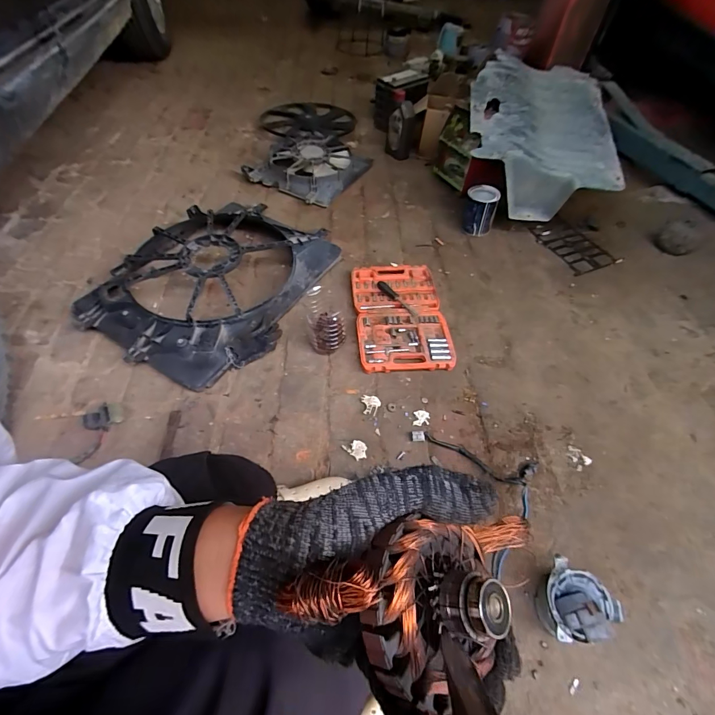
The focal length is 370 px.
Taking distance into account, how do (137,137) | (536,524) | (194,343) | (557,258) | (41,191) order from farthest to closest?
(137,137), (41,191), (557,258), (194,343), (536,524)

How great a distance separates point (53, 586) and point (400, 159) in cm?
173.4

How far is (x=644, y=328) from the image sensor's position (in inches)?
41.68

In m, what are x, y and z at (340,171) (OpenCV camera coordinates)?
(-0.065, -0.723, 1.427)

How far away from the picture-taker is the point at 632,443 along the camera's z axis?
847mm

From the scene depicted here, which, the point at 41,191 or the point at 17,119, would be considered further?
the point at 41,191

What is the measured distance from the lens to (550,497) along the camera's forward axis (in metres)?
0.772

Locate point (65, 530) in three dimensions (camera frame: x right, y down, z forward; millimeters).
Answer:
(-172, 102, 215)

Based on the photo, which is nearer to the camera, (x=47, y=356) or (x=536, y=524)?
(x=536, y=524)

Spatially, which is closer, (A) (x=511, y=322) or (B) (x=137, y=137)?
(A) (x=511, y=322)

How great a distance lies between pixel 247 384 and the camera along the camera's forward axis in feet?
2.994

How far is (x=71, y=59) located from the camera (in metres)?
1.190

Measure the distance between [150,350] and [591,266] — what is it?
1.353 metres

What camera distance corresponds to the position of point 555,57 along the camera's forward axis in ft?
4.967

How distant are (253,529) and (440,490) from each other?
0.098m

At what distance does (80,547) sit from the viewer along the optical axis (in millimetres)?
207

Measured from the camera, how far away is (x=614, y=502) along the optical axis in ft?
2.531

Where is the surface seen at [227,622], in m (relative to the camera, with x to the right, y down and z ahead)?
(-0.075, 0.152, 0.210)

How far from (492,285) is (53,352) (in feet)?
4.102

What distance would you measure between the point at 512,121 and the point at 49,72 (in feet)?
4.575

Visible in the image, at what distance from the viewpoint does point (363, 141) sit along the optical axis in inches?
66.94

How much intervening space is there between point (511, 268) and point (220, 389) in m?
0.969

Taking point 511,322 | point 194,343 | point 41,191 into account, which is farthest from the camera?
point 41,191
